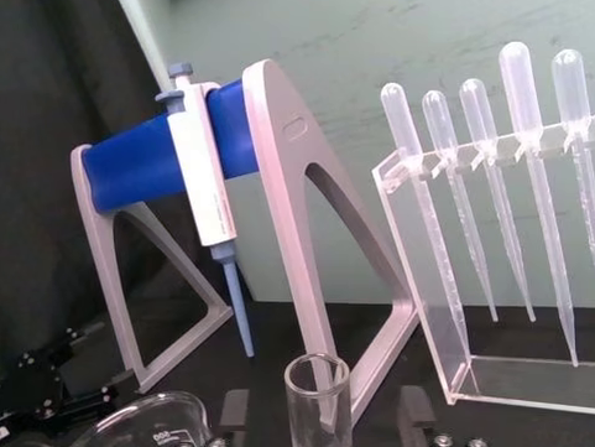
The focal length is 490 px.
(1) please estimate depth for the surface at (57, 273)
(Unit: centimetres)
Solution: 83.1 cm
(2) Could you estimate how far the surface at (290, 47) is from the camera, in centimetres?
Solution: 80.9 cm
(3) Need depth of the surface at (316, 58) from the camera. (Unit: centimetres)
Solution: 79.3 cm
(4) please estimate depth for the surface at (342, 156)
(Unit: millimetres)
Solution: 856 mm
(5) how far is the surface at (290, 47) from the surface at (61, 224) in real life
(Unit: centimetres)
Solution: 49.2 cm
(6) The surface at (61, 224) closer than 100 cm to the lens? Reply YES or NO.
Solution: YES
